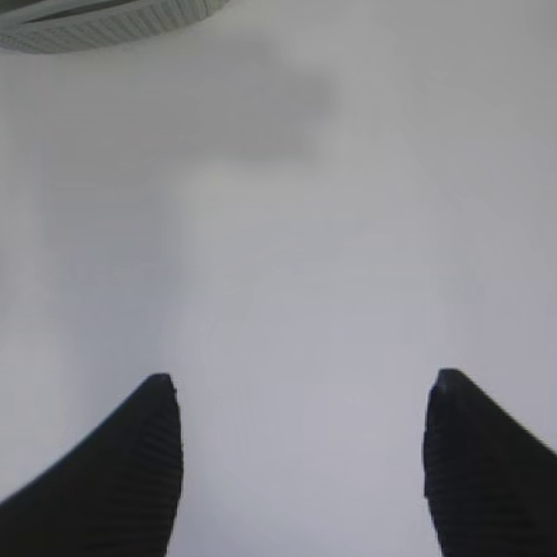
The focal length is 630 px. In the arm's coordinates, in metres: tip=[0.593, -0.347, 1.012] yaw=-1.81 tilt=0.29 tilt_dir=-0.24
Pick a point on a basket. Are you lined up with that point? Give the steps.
Basket: pixel (104, 16)
Spot straight below the gripper: (290, 252)
Offset right in the picture ≈ -0.074 m
Offset up in the picture ≈ 0.104 m
Picture right, in the arm's axes = (cos(yaw), sin(yaw)) = (cos(-1.81), sin(-1.81)) = (-0.237, -0.972)
Picture up, in the arm's axes = (-sin(yaw), cos(yaw)) = (0.972, -0.237)
Move = offset right × picture right + offset up × picture up = -0.074 × (-0.237, -0.972) + 0.104 × (0.972, -0.237) = (0.119, 0.047) m
Goal = tip + move = (0.593, -0.347) + (0.119, 0.047) = (0.712, -0.300) m
Distance to move = √(0.119² + 0.047²) = 0.128 m
Lined up (within 0.02 m)? 0.128 ≥ 0.02, so no
